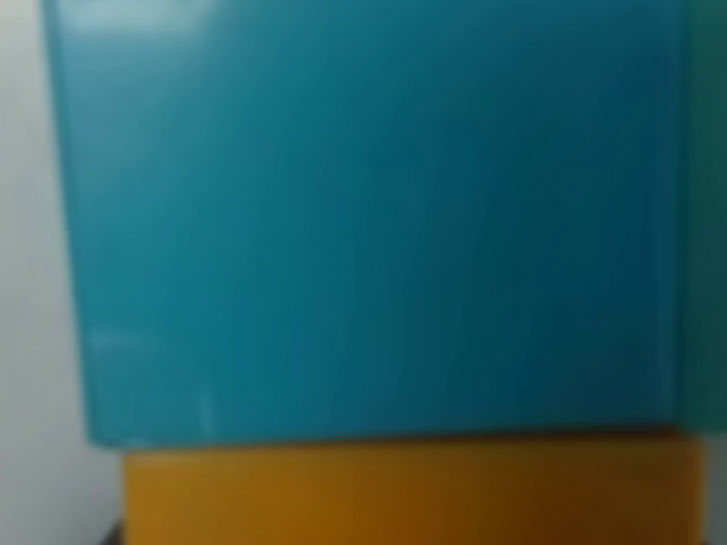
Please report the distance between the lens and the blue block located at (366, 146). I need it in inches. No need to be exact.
3 inches
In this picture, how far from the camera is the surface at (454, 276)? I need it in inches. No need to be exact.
3 inches
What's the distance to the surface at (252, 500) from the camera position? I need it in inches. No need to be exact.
3 inches
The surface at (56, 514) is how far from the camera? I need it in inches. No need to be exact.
5 inches
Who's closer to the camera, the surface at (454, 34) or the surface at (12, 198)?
the surface at (454, 34)
